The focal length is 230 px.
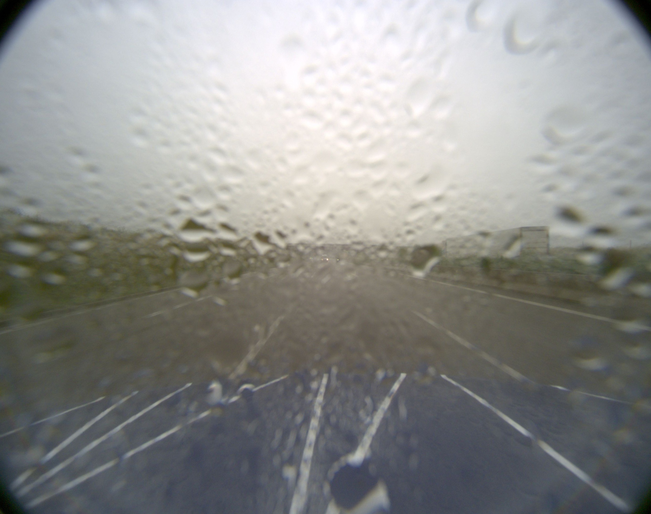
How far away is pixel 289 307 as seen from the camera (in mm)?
7634

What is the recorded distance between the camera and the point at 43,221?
22.8 meters

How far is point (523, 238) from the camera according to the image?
21.4 meters

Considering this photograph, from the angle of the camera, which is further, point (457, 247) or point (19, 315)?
point (457, 247)

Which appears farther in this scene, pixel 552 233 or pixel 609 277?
pixel 552 233

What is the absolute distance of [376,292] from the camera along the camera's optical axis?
10.3 m

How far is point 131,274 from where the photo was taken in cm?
1591

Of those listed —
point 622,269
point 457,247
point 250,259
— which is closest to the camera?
point 622,269

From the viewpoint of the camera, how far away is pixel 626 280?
5954mm

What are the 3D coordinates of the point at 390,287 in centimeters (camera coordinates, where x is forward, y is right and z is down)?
(1201, 335, 145)

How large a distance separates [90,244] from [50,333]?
1500 cm

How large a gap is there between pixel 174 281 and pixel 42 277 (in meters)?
7.74

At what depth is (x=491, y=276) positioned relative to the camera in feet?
33.2

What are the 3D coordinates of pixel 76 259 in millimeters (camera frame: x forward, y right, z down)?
(13831, -15122, -19)

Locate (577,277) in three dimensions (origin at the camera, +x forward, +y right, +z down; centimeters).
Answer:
(761, 834, 59)

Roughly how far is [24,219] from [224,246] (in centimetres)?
2211

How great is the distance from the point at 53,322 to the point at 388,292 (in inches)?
449

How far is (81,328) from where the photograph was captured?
5914 millimetres

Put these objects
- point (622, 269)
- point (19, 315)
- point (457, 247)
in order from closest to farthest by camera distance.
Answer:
point (622, 269)
point (19, 315)
point (457, 247)

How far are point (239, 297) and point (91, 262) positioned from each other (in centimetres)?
1191

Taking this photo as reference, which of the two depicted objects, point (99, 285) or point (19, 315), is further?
point (99, 285)

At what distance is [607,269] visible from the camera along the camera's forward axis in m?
6.51

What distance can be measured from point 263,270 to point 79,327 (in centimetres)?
2506
